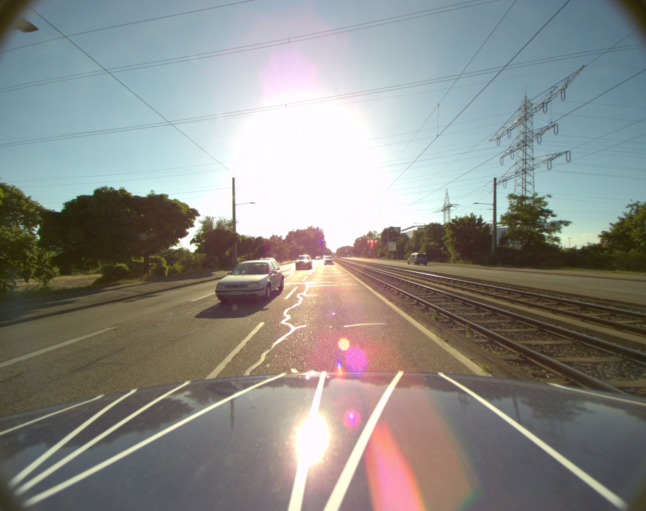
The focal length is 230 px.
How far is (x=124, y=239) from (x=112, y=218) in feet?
4.26

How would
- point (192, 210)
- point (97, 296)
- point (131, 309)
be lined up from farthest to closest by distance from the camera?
point (192, 210)
point (97, 296)
point (131, 309)

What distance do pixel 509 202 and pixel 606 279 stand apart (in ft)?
55.5

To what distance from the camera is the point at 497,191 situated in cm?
2957

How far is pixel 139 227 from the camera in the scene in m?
13.1

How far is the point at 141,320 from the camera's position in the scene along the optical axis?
252 inches

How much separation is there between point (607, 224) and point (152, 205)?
110 ft

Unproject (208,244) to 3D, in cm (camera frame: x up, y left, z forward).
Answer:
(139, 1178, 2303)

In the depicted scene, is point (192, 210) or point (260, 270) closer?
point (260, 270)

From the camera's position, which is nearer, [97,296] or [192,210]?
[97,296]

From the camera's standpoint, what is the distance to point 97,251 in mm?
12193

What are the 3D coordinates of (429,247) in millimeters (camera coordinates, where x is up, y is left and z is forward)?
(2313, -22502, 48573)

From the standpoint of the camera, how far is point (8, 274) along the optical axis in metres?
21.6

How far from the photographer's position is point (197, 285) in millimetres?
14096

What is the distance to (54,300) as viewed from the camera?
8806mm

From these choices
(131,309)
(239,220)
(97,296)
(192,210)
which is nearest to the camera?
(131,309)

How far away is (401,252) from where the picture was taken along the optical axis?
69.6m

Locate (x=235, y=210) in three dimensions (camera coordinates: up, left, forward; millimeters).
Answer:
(5974, 11271, 28884)

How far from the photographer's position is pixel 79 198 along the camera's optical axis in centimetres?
1192

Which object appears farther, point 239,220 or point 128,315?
point 239,220

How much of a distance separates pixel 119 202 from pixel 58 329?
8907mm

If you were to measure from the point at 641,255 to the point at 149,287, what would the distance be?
3731 centimetres

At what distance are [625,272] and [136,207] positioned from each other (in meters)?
33.4
